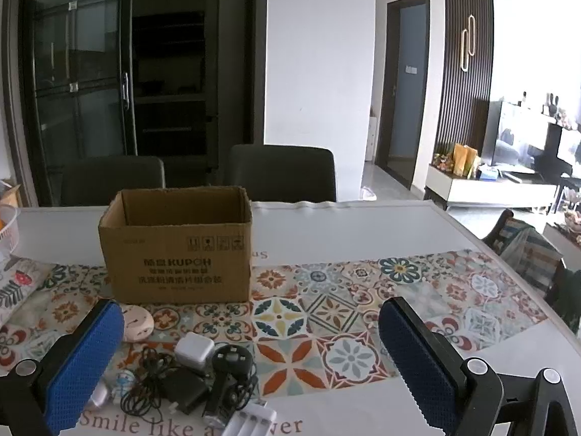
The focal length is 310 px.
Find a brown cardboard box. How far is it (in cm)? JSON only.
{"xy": [177, 263], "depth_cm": 45.3}
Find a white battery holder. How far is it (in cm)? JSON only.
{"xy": [247, 432], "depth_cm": 28.9}
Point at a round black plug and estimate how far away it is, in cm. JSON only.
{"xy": [230, 361], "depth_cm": 36.5}
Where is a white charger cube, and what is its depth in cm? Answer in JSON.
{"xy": [194, 351], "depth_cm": 37.4}
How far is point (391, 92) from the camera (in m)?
3.331
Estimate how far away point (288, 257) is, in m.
0.626
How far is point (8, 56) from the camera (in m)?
1.242
